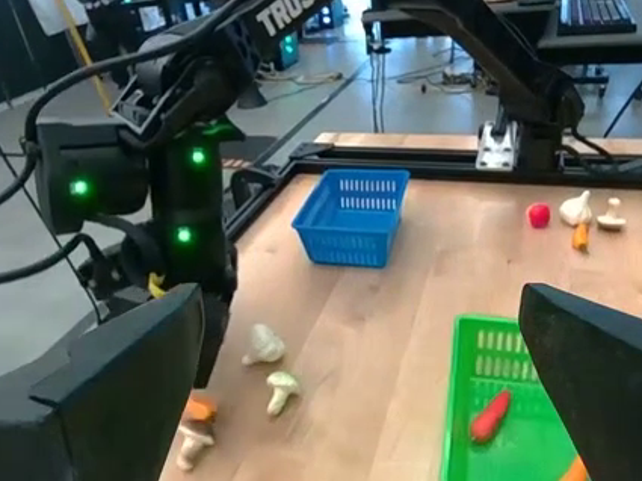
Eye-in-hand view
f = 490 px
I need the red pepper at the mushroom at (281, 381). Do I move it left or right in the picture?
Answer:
left
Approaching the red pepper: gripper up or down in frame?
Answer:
down
